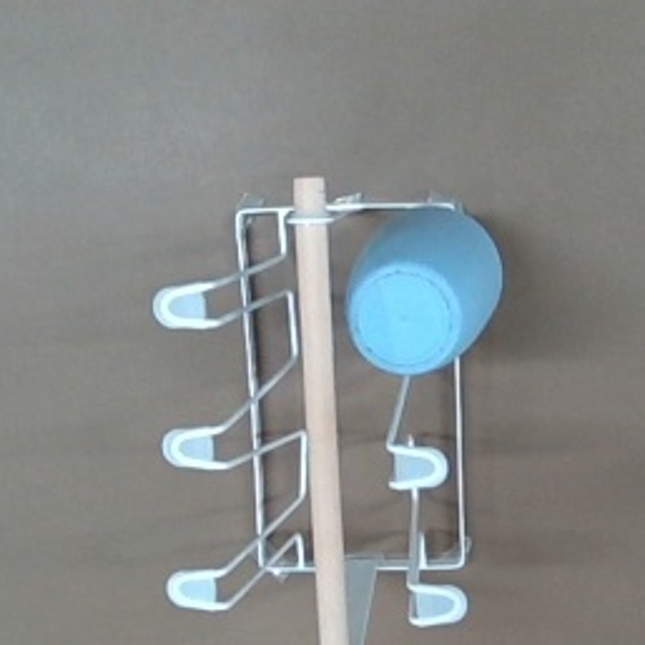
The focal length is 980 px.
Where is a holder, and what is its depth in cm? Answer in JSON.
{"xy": [257, 437], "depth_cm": 61.7}
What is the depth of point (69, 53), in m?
0.575
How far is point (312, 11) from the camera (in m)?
0.562
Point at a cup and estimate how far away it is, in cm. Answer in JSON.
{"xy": [425, 292], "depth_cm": 43.3}
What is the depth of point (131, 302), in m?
0.606
